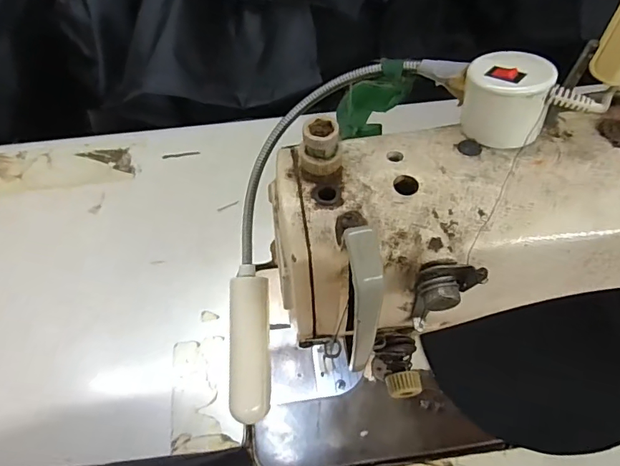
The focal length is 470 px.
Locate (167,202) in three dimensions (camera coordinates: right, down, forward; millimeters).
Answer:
(-150, -32, 490)

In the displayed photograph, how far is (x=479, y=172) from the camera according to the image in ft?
0.70

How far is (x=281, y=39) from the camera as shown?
1.867 ft

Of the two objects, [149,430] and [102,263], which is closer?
[149,430]

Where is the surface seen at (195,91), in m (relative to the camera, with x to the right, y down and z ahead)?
(-0.134, -0.166, 0.549)

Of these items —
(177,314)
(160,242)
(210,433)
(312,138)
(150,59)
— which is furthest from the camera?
(150,59)

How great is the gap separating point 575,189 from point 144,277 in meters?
0.36

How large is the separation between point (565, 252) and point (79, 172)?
48.0 cm

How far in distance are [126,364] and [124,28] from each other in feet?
1.36

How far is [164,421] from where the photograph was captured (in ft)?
1.21

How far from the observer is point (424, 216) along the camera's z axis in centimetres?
20.2

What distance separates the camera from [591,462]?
348 mm

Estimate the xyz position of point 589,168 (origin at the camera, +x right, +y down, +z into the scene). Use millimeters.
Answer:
(128, -29, 214)

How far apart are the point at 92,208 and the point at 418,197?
388mm

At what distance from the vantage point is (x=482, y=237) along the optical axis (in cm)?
20.2

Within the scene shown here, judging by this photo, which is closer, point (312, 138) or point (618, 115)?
point (312, 138)

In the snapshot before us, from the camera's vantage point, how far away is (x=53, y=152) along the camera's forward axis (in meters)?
0.53

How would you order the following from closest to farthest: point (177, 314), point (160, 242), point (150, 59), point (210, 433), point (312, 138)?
point (312, 138) → point (210, 433) → point (177, 314) → point (160, 242) → point (150, 59)

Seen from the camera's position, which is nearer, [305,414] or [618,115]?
[618,115]

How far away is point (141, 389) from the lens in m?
0.38

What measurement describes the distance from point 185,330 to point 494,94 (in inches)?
12.35

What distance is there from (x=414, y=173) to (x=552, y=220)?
63mm

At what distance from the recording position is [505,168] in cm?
21.4
